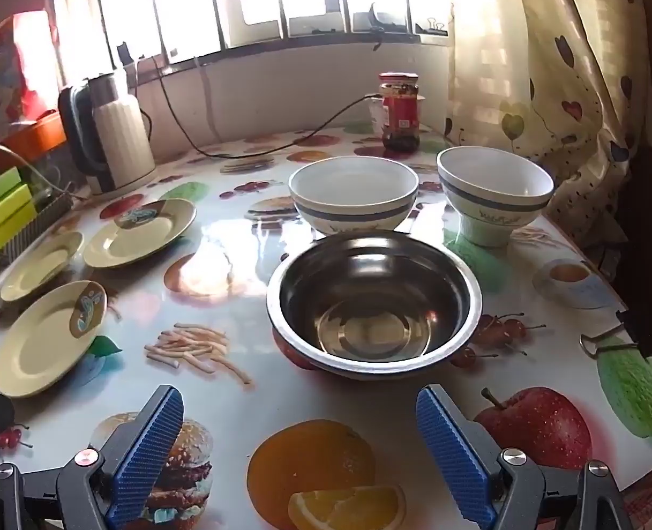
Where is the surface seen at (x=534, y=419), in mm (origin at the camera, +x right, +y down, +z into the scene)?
(123, 84, 147)

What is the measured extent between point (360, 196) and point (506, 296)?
0.159 metres

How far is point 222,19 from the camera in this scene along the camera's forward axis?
57.0 cm

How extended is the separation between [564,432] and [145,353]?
0.289m

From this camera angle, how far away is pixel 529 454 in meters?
0.131

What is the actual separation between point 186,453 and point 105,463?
11.2 cm

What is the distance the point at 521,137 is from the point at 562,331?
0.468 meters

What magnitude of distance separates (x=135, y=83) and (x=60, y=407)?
74.6 cm

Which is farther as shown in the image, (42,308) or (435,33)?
(435,33)

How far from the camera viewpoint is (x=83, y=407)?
172 millimetres

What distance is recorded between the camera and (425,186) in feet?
1.332

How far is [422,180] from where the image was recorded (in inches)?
16.67

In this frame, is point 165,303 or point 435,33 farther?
point 435,33

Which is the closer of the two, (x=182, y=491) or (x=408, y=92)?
(x=182, y=491)

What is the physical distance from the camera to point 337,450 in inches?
5.93

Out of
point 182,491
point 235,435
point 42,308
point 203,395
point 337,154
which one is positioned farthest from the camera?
point 337,154

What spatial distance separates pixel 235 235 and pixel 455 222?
0.233m

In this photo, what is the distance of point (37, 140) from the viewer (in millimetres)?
470

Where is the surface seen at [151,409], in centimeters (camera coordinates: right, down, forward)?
(-5.2, 4.3, 8.2)

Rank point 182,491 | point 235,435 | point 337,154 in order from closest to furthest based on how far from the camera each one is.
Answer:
point 182,491 → point 235,435 → point 337,154

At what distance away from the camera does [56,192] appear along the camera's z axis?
0.542 m

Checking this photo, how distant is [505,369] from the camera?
0.591 feet

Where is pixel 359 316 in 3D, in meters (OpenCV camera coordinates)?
(0.024, 0.036, 0.226)
